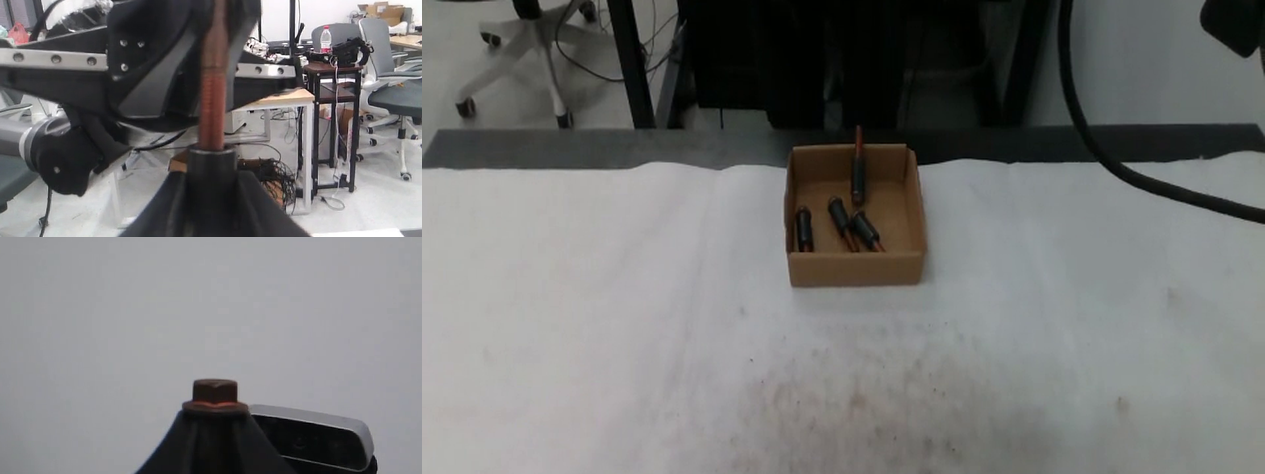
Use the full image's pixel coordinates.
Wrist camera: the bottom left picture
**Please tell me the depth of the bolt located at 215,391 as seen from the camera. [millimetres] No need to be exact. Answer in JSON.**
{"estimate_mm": 108}

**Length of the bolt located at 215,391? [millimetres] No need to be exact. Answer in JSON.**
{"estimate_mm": 13}

